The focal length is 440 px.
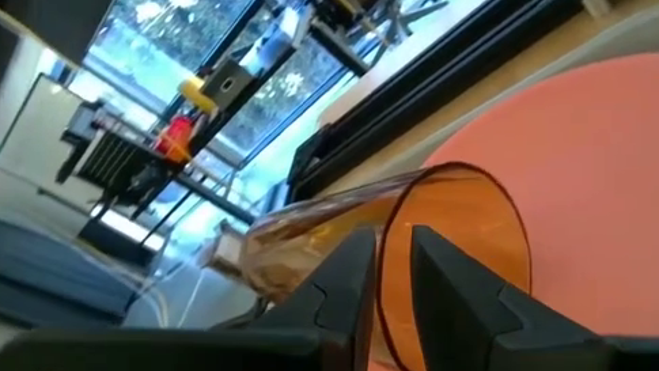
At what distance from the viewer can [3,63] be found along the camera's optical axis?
317.1 cm

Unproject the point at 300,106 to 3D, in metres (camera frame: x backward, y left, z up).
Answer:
(-3.367, 0.214, 0.605)

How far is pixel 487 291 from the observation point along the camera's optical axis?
7.0cm

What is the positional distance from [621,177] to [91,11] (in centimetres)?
350.3

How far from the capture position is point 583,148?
0.681 feet

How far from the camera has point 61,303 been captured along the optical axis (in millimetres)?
3622

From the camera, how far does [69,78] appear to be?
327.8 centimetres

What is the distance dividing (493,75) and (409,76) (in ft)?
0.31

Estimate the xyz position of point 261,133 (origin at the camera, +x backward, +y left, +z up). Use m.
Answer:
(-3.546, 0.539, 0.416)

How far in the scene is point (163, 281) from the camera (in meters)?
3.99

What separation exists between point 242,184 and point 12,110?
5.897 feet

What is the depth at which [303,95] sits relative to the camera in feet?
10.84

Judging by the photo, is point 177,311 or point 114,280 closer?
point 177,311

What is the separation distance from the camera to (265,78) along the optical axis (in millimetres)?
1664

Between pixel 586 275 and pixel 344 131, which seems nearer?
pixel 586 275

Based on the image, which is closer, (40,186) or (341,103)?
(341,103)

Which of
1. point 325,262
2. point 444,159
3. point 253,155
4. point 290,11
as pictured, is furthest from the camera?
point 253,155

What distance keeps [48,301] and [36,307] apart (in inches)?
3.60

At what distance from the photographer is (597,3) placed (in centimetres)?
27.1

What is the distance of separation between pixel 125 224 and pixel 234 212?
1525 mm

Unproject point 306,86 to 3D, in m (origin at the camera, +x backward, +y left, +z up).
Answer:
(-3.253, 0.167, 0.737)

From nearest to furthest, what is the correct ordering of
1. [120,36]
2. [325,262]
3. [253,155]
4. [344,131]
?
[325,262] → [344,131] → [120,36] → [253,155]

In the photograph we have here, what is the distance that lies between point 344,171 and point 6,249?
4146 millimetres
